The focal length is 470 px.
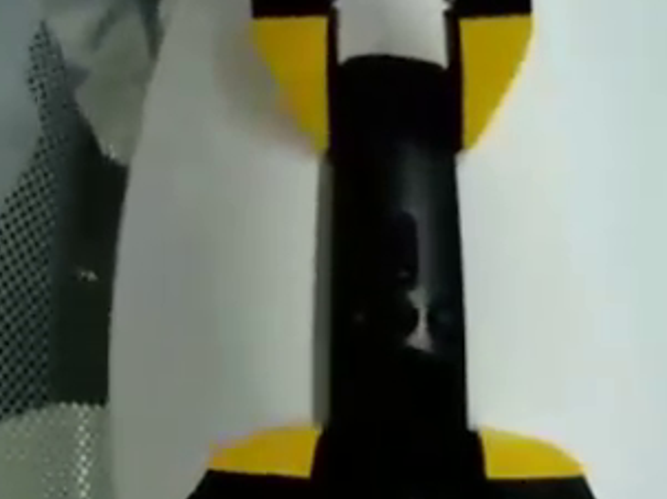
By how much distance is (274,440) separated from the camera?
0.100 meters

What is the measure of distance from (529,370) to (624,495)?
0.064m

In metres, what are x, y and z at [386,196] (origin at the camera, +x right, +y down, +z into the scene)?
(0.015, -0.015, 0.136)

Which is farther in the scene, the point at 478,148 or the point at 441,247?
the point at 478,148

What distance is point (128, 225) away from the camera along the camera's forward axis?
15.5cm

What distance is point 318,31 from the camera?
0.387ft

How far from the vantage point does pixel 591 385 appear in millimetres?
135

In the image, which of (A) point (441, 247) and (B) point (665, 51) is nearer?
(A) point (441, 247)

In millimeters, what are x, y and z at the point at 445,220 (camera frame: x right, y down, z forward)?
(34, -8, 137)

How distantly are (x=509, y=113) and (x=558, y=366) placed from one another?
0.304 ft

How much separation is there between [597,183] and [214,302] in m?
0.140

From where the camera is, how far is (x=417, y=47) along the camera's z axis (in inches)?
6.51

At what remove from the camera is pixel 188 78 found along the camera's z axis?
0.543ft

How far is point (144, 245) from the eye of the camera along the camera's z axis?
15.3 centimetres

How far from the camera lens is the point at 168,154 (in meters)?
0.159

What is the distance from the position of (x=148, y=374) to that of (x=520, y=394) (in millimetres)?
121

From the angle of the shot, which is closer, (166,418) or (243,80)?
(166,418)

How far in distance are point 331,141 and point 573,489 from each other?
120mm

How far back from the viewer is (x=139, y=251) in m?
0.152

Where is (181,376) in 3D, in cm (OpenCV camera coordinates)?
(-5.0, 4.2, 14.3)

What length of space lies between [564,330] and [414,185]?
70 mm
